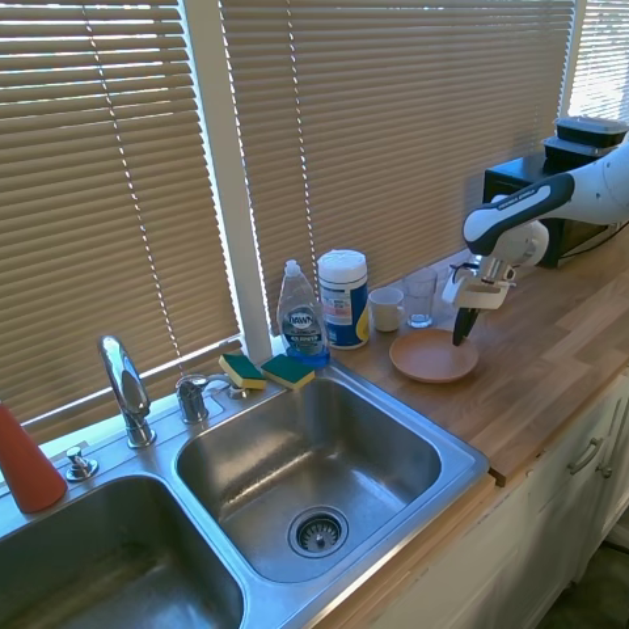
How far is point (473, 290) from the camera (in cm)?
114.7
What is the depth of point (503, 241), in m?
0.997
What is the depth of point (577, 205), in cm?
86.7
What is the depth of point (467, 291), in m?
1.130
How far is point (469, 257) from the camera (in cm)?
115.3
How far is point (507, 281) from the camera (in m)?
1.209
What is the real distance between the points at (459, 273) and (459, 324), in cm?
14.2
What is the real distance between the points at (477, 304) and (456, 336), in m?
0.089
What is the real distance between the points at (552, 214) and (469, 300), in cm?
30.6
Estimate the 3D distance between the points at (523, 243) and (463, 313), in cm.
23.4
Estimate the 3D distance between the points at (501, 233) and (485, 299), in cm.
24.8
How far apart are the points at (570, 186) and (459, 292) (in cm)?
33.3
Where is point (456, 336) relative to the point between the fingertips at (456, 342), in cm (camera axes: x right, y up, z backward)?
-0.2, 1.6, 1.3
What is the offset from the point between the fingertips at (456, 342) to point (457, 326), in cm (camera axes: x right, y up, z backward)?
0.0, 3.7, 2.0
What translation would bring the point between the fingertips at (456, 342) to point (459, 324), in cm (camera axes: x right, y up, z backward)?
0.3, 4.3, 2.4
